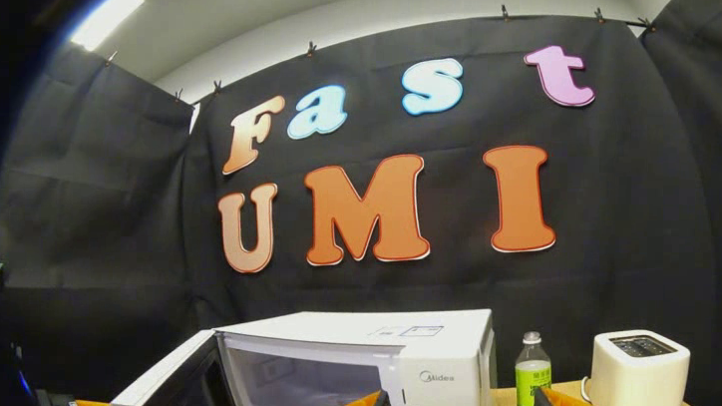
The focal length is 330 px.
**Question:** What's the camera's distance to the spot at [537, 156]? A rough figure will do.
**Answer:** 70 cm

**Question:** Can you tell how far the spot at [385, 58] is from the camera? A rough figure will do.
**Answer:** 98 cm

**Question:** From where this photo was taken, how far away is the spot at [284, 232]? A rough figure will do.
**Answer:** 95 cm

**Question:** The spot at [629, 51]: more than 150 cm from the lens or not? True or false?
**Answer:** false

